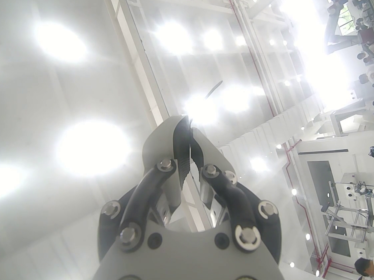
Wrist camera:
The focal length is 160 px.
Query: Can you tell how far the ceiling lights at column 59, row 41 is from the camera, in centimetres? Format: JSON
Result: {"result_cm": 423.4}
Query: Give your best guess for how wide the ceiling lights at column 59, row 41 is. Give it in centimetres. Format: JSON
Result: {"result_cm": 127.7}
